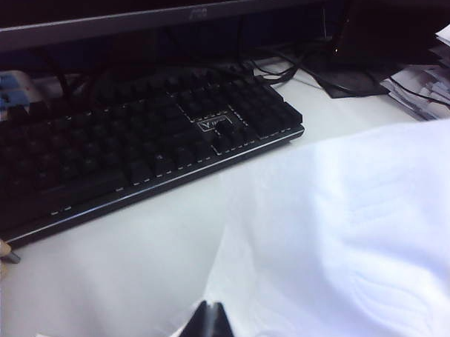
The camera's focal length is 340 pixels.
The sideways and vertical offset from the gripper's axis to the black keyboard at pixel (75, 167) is 0.129 m left and 0.048 m down.
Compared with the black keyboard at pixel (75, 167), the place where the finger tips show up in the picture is lower.
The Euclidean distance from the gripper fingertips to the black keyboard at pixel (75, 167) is 0.225 m.
